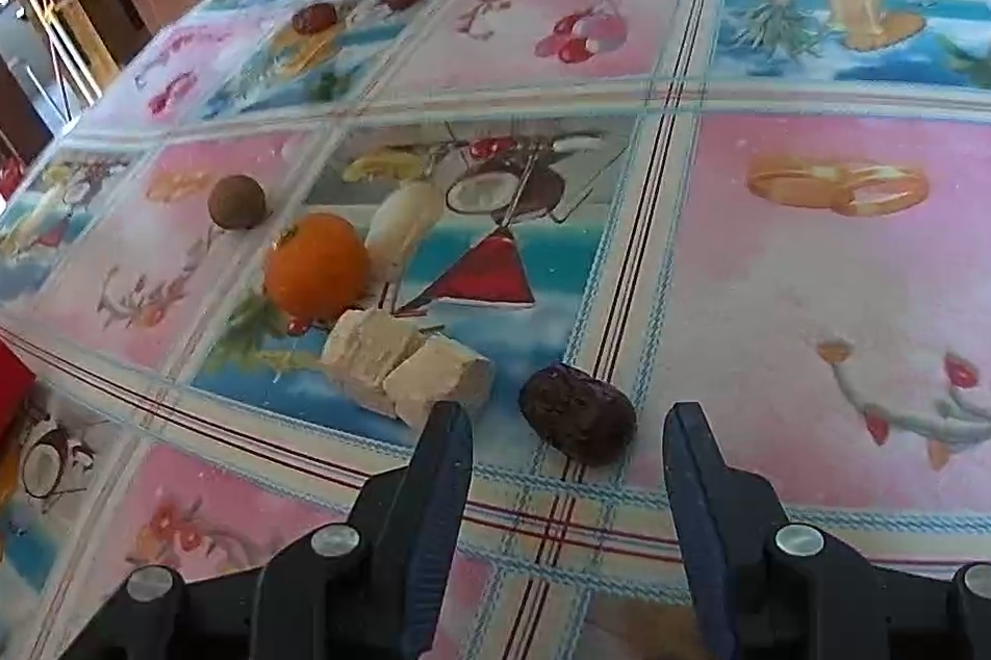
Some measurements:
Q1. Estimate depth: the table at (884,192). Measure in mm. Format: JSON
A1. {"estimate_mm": 168}

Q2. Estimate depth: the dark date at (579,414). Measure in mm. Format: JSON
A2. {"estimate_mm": 130}

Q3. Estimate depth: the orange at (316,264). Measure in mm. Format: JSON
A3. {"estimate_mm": 173}

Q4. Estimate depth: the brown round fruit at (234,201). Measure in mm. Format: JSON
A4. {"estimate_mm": 221}

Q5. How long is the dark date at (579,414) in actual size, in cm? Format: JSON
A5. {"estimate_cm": 2.6}

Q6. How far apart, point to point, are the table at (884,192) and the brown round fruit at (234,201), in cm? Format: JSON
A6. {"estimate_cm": 22.4}

